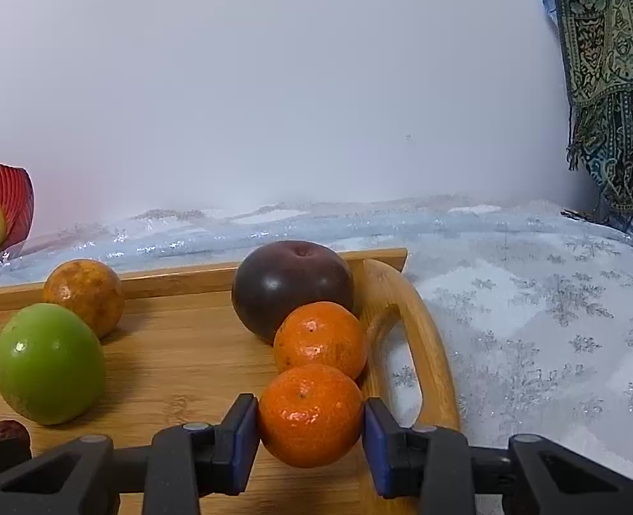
what is distance between the spot at pixel (225,486) and the spot at pixel (89,377)
Options: 293 millimeters | 63 millimeters | 29 millimeters | 136 millimeters
136 millimeters
Depth reading at the spot at pixel (131,88)?
Options: 67 millimeters | 598 millimeters | 140 millimeters | 289 millimeters
598 millimeters
distance from camera to the spot at pixel (398,143)?
Options: 288 millimeters | 617 millimeters
617 millimeters
Has the spot at pixel (324,148) got more than 2000 millimeters of space between it and the camera?
Options: No | Yes
No
I wonder if the spot at pixel (185,201) is further away from the camera than the spot at pixel (89,377).
Options: No | Yes
Yes
Estimate the distance from the camera to the spot at pixel (21,18).
Options: 260 millimeters | 122 millimeters | 552 millimeters | 1172 millimeters
552 millimeters
Depth estimate for the spot at pixel (225,486), please.
Options: 59 millimeters | 93 millimeters | 147 millimeters | 37 millimeters
93 millimeters
How far is it from the spot at pixel (131,88) over to the spot at pixel (398,143)?
Options: 375 millimeters | 180 millimeters | 785 millimeters
375 millimeters
